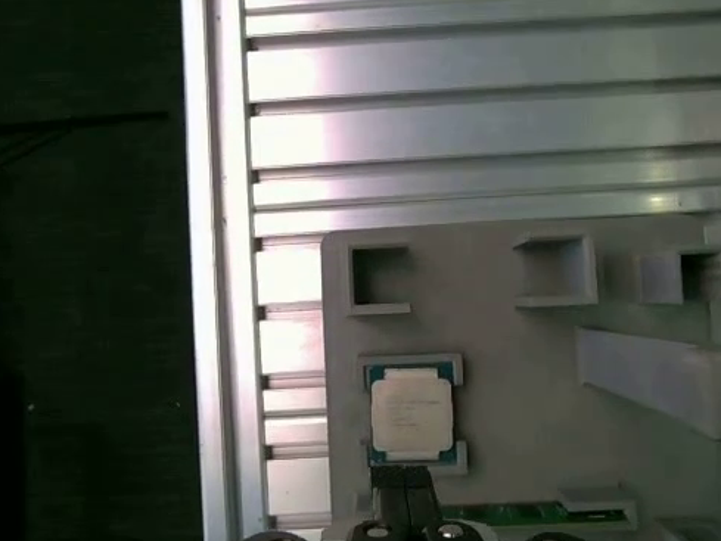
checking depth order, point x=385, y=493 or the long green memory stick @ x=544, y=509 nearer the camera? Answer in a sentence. Point x=385, y=493 is in front.
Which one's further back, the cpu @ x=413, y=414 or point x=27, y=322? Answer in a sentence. It would be point x=27, y=322.
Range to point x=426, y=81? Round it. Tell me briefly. 13 in, roughly.
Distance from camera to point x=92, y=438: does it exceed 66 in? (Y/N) N
